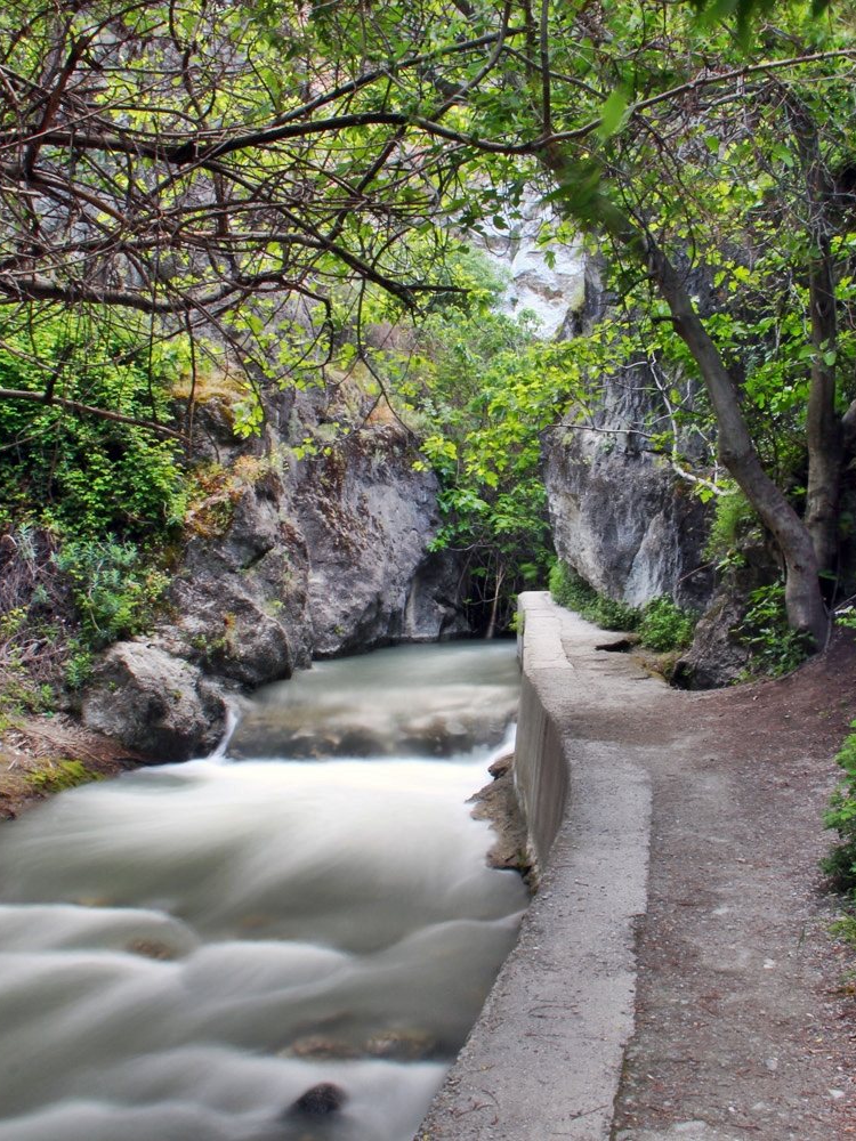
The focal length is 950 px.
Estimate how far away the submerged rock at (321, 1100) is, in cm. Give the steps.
Edges: (289, 1114), (337, 1085)
Real size: about 26.8 cm
Apparent size = sqrt((337 - 289)^2 + (1114 - 1085)^2) = 56 px
Depth = focal length * real size / apparent size = 950 * 26.8 / 56 = 454.6 cm
